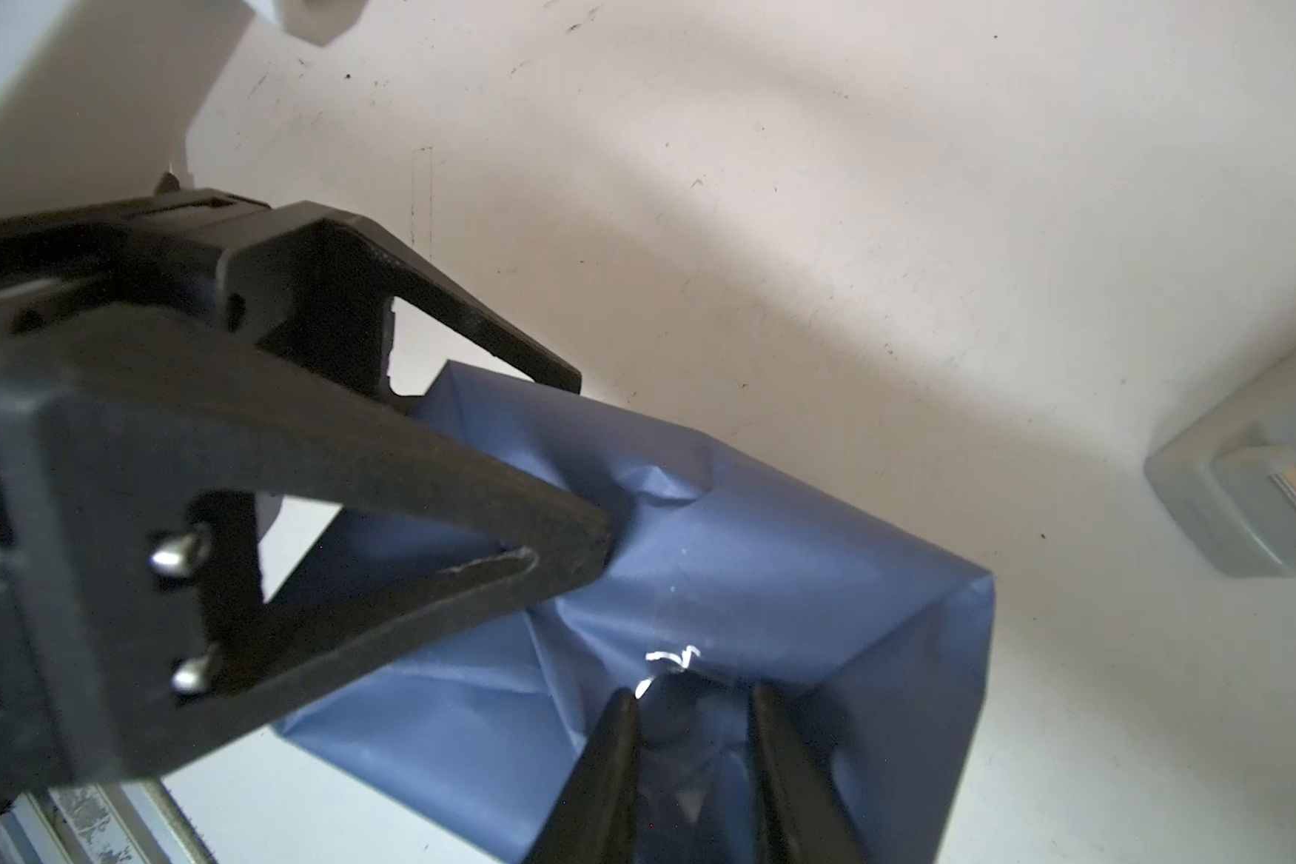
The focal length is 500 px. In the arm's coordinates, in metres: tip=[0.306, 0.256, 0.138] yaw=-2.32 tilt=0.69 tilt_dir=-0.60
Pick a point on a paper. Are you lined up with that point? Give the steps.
Paper: pixel (775, 585)
Where the gripper would land if lowered straight down: (690, 719)
Gap right in the picture ≈ 0.017 m
Gap up in the picture ≈ 0.023 m
Picture right, in the arm's axes = (cos(yaw), sin(yaw)) = (cos(-2.32), sin(-2.32)) = (-0.681, -0.732)
Picture up, in the arm's axes = (-sin(yaw), cos(yaw)) = (0.732, -0.681)
Move = gap right · picture right + gap up · picture up = 0.017 · (-0.681, -0.732) + 0.023 · (0.732, -0.681) = (0.005, -0.028) m
Goal = tip + move = (0.306, 0.256) + (0.005, -0.028) = (0.311, 0.228) m
Length of the move = √(0.005² + (-0.028)²) = 0.028 m
Lined up (within 0.02 m)? 0.028 ≥ 0.02, so no
